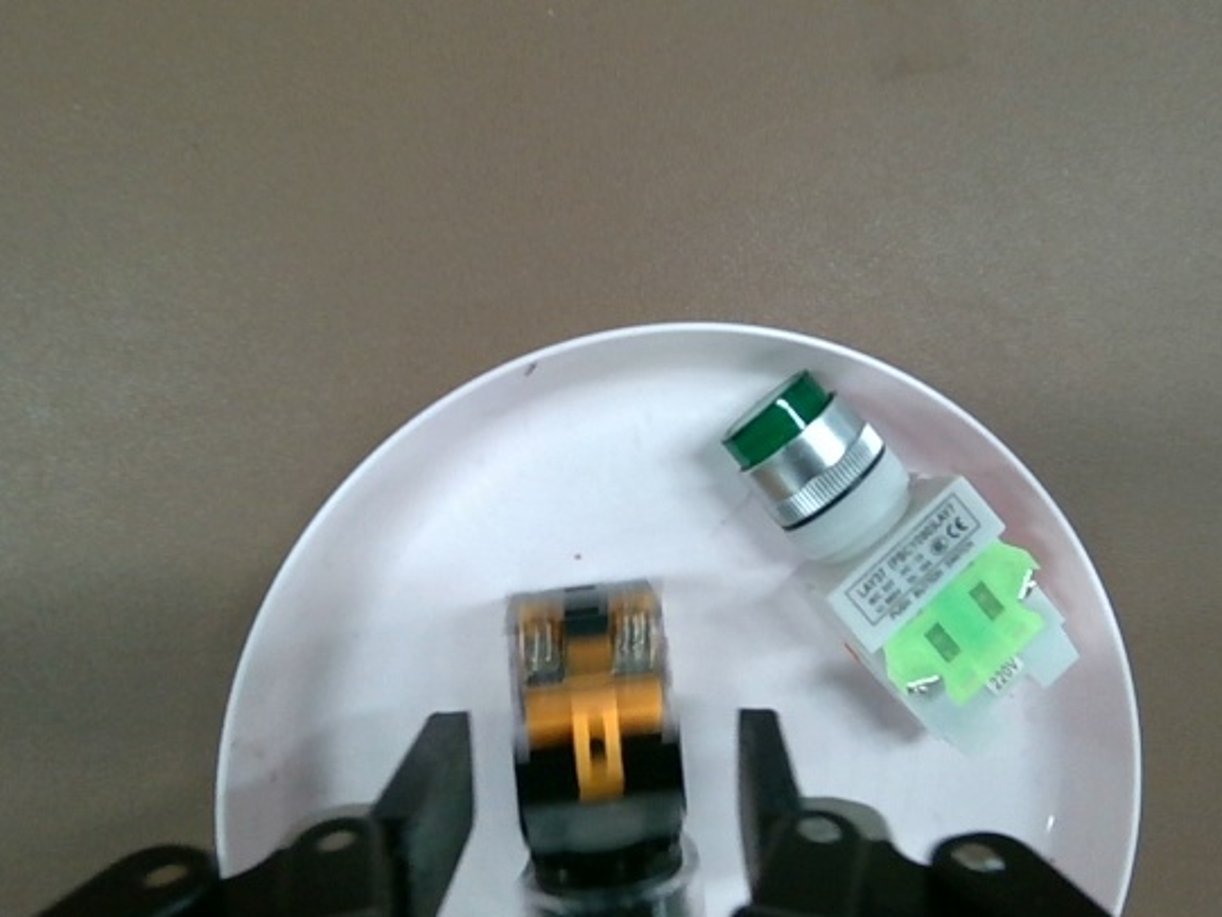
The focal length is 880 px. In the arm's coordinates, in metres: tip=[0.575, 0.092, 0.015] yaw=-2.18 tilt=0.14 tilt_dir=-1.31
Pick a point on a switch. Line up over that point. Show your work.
Switch: at (588, 708)
Going straight down, the gripper lands at: (605, 758)
Error right in the picture ≈ -0.003 m
Error up in the picture ≈ 0.014 m
Picture right, in the arm's axes = (cos(yaw), sin(yaw)) = (cos(-2.18), sin(-2.18)) = (-0.572, -0.820)
Picture up, in the arm's axes = (-sin(yaw), cos(yaw)) = (0.820, -0.572)
Move = error right × picture right + error up × picture up = -0.003 × (-0.572, -0.820) + 0.014 × (0.820, -0.572) = (0.013, -0.006) m
New position = tip + move = (0.575, 0.092) + (0.013, -0.006) = (0.588, 0.086) m
Distance to move = √(0.013² + (-0.006)²) = 0.014 m
Lined up already (within 0.02 m)? 0.014 < 0.02, so yes
